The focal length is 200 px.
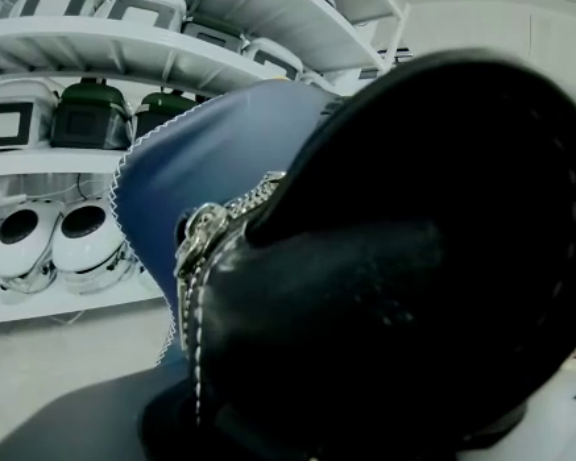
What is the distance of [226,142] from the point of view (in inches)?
8.73

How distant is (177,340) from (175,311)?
0.053 m

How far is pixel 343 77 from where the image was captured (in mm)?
1277

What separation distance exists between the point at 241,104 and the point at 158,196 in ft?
0.458

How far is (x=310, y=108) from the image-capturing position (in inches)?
9.68

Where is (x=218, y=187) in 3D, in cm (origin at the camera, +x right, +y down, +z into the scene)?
(-7.8, -4.7, 22.3)

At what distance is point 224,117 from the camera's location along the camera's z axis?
22.0 cm

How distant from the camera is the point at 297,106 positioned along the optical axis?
243mm

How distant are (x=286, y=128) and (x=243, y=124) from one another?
2.02 inches

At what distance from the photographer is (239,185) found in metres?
0.228

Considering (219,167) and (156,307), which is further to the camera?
(156,307)

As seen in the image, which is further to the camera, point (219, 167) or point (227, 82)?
point (227, 82)

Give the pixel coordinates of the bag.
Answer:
(413, 273)

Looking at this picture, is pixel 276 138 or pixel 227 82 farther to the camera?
pixel 227 82

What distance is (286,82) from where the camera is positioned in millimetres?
250

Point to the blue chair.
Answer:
[195, 167]

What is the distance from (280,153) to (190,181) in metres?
0.104

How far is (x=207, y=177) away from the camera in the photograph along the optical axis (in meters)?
0.219

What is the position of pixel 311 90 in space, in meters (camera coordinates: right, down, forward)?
(0.024, -0.197, 0.252)
